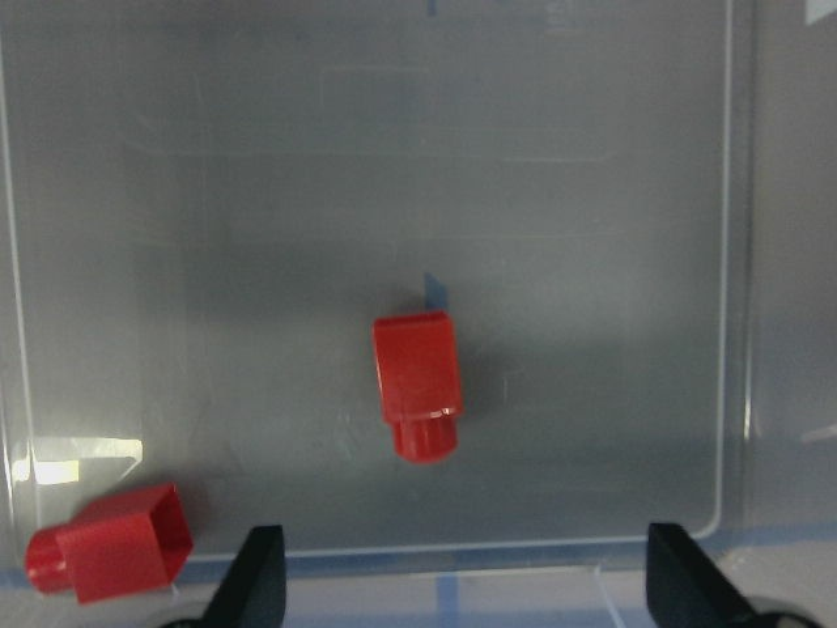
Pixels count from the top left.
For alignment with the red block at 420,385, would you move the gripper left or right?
left
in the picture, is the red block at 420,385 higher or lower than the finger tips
higher
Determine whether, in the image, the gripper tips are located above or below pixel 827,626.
above
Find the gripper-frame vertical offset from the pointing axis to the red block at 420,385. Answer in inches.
0.9 up
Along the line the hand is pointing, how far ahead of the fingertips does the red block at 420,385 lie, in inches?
3.0
